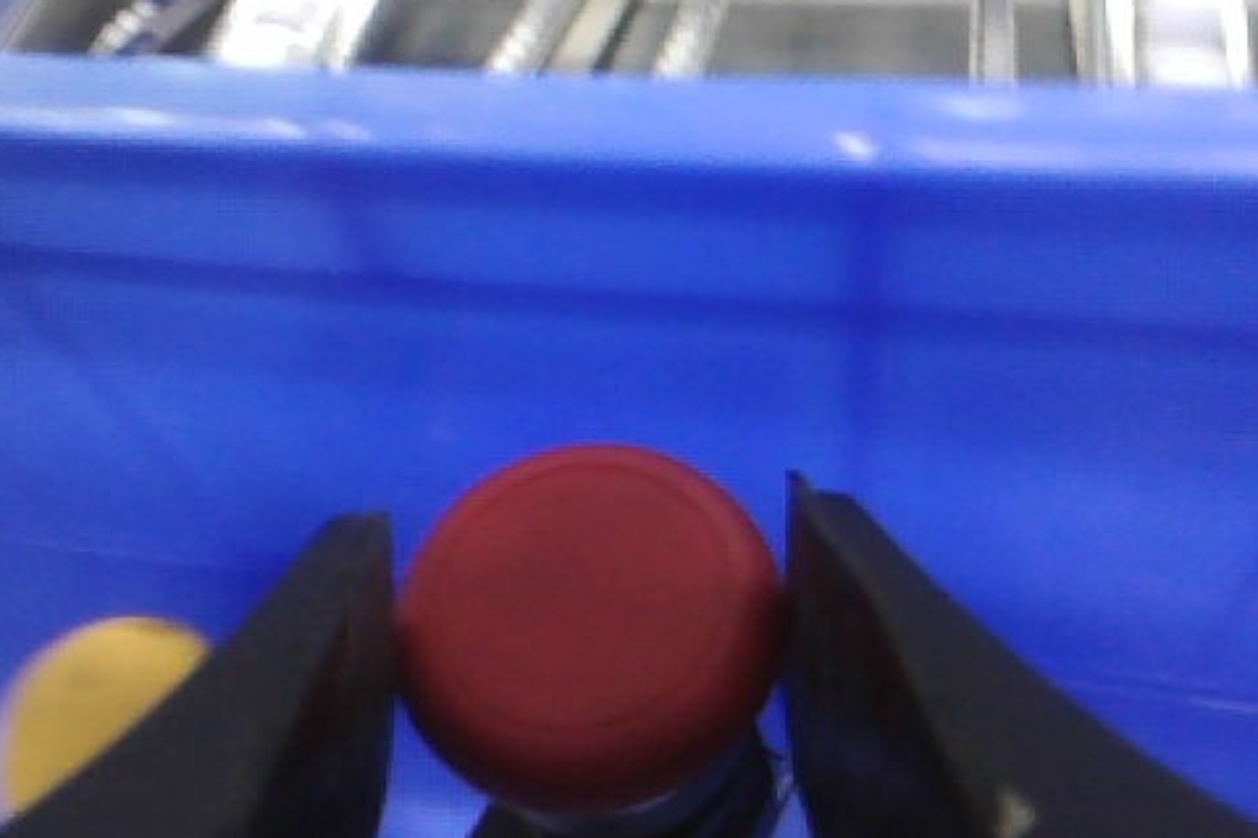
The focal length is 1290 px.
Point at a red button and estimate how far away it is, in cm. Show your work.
Position in the image: (592, 605)
Edge pixels: (592, 447), (592, 810)
Size in the image = 810 - 447 = 363 px
Physical size ≈ 3.5 cm
Distance = focal length * physical size / size in the image = 1290 * 3.5 / 363 = 12.4 cm
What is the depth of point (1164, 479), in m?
0.194
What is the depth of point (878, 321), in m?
0.178
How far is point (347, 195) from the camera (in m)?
0.179
